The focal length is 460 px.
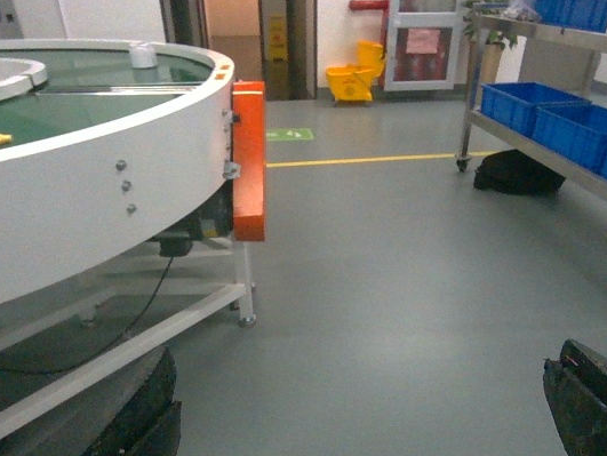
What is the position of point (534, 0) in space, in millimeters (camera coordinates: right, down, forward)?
(1124, -1111, 2239)

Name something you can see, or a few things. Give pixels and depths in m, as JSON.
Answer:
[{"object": "shelf", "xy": [591, 181], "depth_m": 1.778}]

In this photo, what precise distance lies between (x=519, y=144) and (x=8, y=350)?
7.428 feet

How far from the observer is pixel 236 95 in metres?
1.25

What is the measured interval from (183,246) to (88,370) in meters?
0.40

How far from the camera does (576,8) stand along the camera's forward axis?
1982 mm

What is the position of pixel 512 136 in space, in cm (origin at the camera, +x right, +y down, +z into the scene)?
(104.6, -45.9, 228.3)

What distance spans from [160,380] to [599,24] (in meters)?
2.32

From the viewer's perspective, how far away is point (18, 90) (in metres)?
1.27

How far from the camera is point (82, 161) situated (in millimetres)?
825

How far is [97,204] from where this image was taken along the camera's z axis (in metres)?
0.86

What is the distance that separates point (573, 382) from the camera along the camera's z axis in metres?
0.09

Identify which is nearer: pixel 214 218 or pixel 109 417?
pixel 109 417

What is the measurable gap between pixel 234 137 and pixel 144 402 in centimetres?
120.6

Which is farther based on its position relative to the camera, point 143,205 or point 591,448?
point 143,205

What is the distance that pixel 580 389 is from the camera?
87 mm

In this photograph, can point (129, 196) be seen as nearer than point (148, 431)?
No

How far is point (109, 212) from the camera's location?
87.8 cm
